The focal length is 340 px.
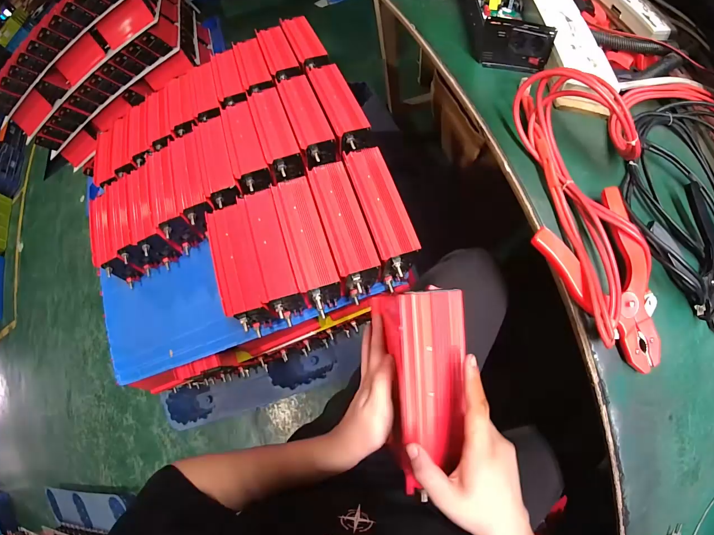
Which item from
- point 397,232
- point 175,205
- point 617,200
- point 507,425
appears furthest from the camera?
point 507,425

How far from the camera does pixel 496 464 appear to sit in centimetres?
24.5

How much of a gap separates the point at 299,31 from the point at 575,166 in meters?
0.679

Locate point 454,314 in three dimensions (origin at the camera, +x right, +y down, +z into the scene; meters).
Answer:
(0.093, 0.045, 0.317)

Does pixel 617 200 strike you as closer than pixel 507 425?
Yes

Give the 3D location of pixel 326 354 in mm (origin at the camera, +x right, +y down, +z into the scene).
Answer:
(-98, 280, 1087)

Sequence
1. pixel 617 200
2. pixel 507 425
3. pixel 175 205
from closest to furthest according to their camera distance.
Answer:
1. pixel 617 200
2. pixel 175 205
3. pixel 507 425

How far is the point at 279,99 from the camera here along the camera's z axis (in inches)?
24.97

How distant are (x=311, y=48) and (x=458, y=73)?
1.363 feet

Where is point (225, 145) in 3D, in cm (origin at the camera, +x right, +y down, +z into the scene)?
(-26.7, -24.8, 62.9)

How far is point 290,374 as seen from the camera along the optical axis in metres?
1.010

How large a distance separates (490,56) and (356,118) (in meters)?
0.278

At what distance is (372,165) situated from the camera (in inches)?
22.48

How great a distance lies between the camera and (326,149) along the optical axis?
62.6 centimetres

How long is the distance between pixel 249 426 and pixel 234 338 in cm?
55.3

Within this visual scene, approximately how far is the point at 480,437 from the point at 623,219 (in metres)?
0.278

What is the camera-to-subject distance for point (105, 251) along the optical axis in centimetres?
62.8

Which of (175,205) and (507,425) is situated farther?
(507,425)

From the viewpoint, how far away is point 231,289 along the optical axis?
55.4cm

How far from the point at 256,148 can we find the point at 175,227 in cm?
23.7

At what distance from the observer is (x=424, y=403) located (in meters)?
0.313

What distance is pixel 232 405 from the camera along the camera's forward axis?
3.354 ft
